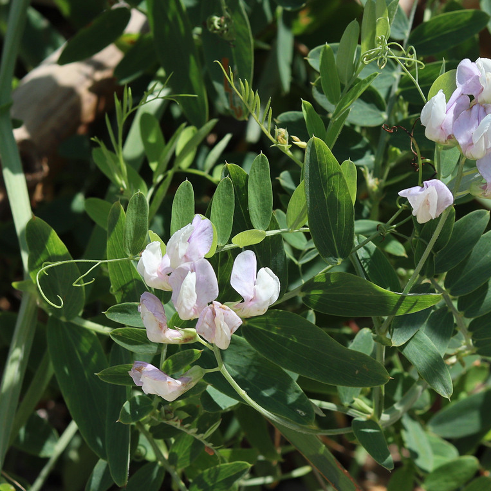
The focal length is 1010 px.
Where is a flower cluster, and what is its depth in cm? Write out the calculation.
Position in the image: (194, 300)
Edge pixels: (146, 392), (212, 226)
Size in pixels = √((212 − 146)² + (392 − 226)²) = 179 px
Physical size ≈ 4.4 cm
Depth = focal length × physical size ÷ size in pixels = 1010 × 4.4 ÷ 179 = 24.8 cm
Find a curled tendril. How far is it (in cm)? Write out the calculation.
Position in the image: (75, 281)
Edge pixels: (38, 290), (129, 257)
Size in pixels = √((129 − 38)² + (290 − 257)²) = 97 px
Physical size ≈ 3.0 cm
Depth = focal length × physical size ÷ size in pixels = 1010 × 3.0 ÷ 97 = 31.2 cm
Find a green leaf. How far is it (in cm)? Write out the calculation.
Position in the image: (90, 393)
Edge pixels: (54, 317), (126, 481)
Size in pixels = √((126 − 54)² + (481 − 317)²) = 179 px
Physical size ≈ 5.5 cm
Depth = focal length × physical size ÷ size in pixels = 1010 × 5.5 ÷ 179 = 31.0 cm
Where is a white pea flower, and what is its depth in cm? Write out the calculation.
Position in the image: (163, 380)
Edge pixels: (130, 377), (194, 384)
Size in pixels = √((194 − 130)² + (384 − 377)²) = 64 px
Physical size ≈ 1.6 cm
Depth = focal length × physical size ÷ size in pixels = 1010 × 1.6 ÷ 64 = 25.2 cm
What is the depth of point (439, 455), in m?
0.371
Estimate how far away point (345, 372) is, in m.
0.267
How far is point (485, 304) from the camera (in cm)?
30.7
